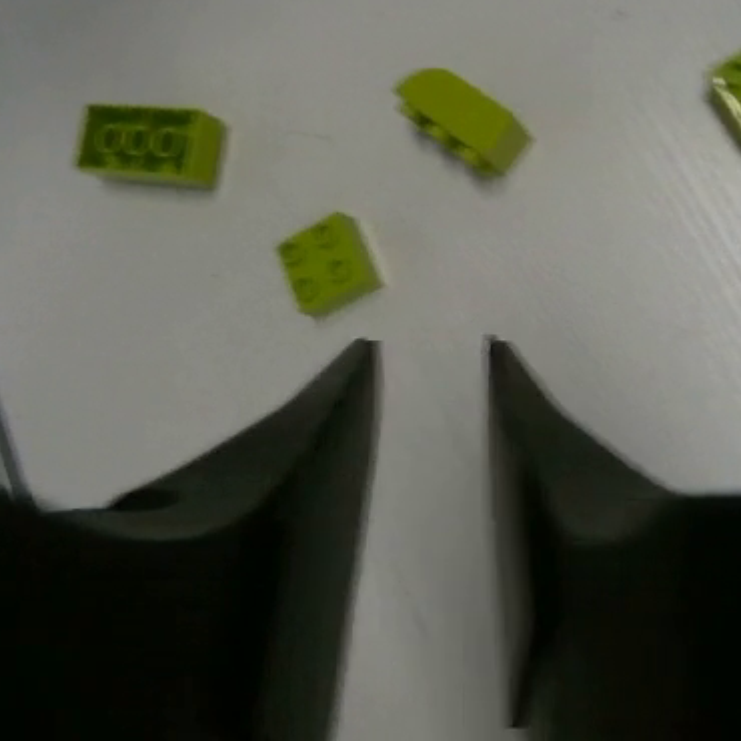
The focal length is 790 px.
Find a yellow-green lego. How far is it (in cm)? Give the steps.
Pixel: (453, 111)
Edge pixels: (409, 78), (516, 158)
Span in the image = sqrt((516 - 409)^2 + (158 - 78)^2) = 134 px
Physical span: about 5.2 cm
Depth = focal length * physical span / span in the image = 790 * 5.2 / 134 = 30.7 cm
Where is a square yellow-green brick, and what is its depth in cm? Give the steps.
Pixel: (329, 265)
Edge pixels: (289, 283), (365, 247)
Span in the image = sqrt((365 - 289)^2 + (283 - 247)^2) = 84 px
Physical span: about 3.4 cm
Depth = focal length * physical span / span in the image = 790 * 3.4 / 84 = 32.0 cm
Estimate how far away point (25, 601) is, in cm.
3.8
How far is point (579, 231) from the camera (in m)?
0.30
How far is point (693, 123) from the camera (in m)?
0.30
